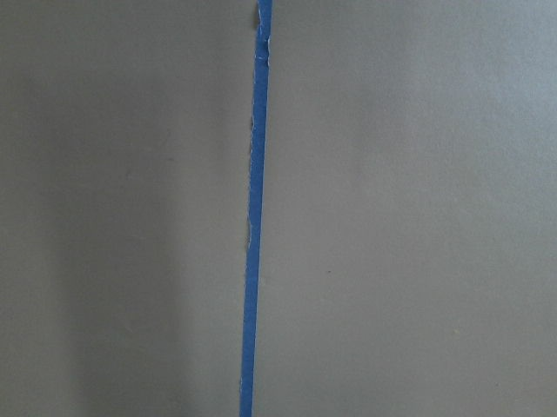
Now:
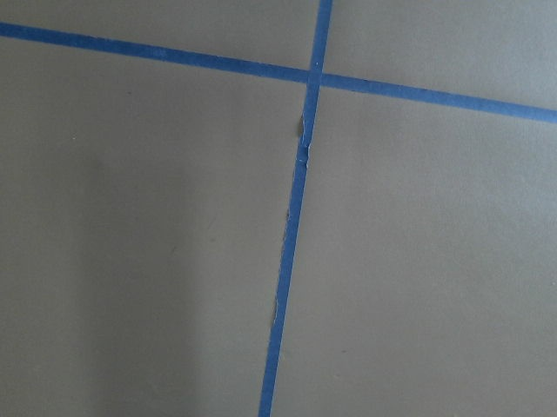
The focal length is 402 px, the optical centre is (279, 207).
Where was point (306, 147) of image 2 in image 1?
[265, 41]
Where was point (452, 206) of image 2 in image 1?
[439, 98]
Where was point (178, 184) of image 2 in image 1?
[123, 97]
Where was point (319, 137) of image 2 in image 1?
[280, 28]
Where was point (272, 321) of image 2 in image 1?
[247, 245]
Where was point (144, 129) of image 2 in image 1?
[76, 34]
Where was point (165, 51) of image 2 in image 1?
out of view
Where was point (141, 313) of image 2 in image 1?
[101, 246]
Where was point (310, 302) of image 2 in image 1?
[287, 221]
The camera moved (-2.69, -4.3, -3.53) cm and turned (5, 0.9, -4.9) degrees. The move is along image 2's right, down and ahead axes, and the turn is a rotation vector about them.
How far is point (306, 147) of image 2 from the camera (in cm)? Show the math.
Match in image 1: (265, 41)
Lens distortion: small
Without the rotation = (265, 41) rotated by (-5, -0.9, 4.9) degrees = (272, 80)
Disparity in y = 80 - 147 = -67 px
Pixels from centre = 80 - 207 = -127 px
Depth = (focal length × move down - pixels from centre × move ahead) / disparity = (402 × (-4.3) - (-127) × (-3.53)) / (-67) = (-1728.6 - 448.31) / (-67) = -2176.91 / (-67) = 32.5 cm
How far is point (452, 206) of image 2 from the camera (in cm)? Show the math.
Match in image 1: (439, 98)
Lens distortion: small
Without the rotation = (439, 98) rotated by (-5, -0.9, 4.9) degrees = (436, 149)
Disparity in y = 149 - 206 = -57 px
Pixels from centre = 149 - 207 = -58 px
Depth = (focal length × move down - pixels from centre × move ahead) / disparity = (402 × (-4.3) - (-58) × (-3.53)) / (-57) = (-1728.6 - 204.74) / (-57) = -1933.34 / (-57) = 33.9 cm
